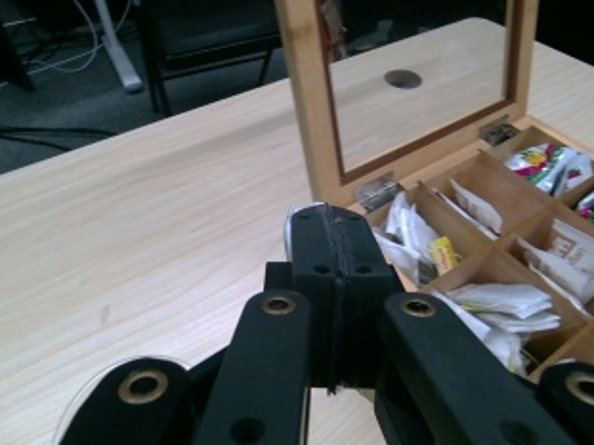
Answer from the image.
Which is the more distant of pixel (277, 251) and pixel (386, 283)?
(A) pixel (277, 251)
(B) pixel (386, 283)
A
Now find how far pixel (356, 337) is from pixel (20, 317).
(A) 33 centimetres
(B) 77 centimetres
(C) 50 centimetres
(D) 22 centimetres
A
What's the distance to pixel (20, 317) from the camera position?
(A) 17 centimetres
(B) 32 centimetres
B
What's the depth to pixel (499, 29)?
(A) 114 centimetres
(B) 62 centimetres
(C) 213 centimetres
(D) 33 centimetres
D
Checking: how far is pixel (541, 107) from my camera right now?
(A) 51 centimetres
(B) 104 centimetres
A
